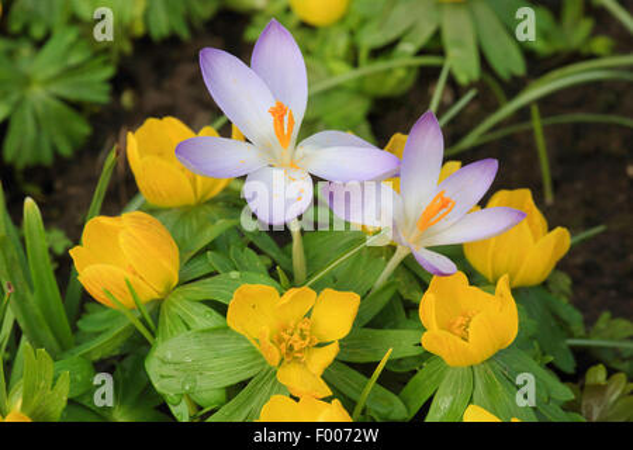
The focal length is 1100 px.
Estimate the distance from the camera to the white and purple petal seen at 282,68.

275 mm or so.

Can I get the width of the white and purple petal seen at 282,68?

I'd put it at 11 mm.

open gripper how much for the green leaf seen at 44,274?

I'd say 6 mm.

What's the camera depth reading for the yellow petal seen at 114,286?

Roughly 276 mm from the viewpoint.

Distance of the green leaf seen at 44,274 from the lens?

Estimated at 306 mm.

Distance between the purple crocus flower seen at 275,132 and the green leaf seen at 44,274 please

About 82 mm apart.

